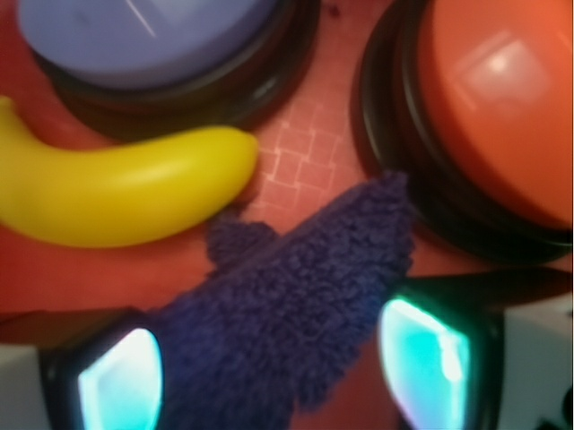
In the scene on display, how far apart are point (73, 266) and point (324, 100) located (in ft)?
0.292

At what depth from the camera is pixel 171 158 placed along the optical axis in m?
0.068

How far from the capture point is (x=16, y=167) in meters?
0.068

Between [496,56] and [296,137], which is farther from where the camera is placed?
[296,137]

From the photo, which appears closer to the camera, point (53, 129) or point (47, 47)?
point (47, 47)

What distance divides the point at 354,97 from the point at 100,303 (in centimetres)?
9.5

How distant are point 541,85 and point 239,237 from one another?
0.071 m

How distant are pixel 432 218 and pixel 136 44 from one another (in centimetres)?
7.9

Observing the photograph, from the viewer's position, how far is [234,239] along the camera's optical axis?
0.235 feet

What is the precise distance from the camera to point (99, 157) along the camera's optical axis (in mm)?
69

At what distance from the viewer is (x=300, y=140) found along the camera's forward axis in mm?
84

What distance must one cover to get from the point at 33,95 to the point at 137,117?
0.047m

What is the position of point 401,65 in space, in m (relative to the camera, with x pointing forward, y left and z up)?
(0.062, -0.028, 0.033)

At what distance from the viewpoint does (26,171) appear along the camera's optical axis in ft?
0.222

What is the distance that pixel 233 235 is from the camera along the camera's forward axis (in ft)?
0.236

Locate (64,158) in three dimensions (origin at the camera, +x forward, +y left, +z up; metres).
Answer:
(0.069, 0.051, 0.015)

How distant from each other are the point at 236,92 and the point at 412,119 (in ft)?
0.138

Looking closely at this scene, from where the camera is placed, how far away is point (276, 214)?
0.083m

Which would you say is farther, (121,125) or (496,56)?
(121,125)

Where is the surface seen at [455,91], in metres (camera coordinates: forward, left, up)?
(0.053, -0.034, 0.024)

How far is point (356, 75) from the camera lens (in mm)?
85
